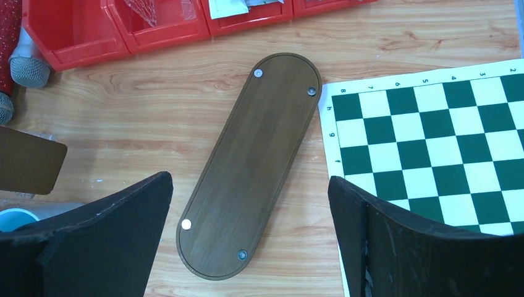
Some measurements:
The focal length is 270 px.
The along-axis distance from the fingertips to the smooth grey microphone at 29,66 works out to 25.3 centimeters.
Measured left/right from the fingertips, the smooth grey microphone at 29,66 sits 33.1 centimeters to the left.
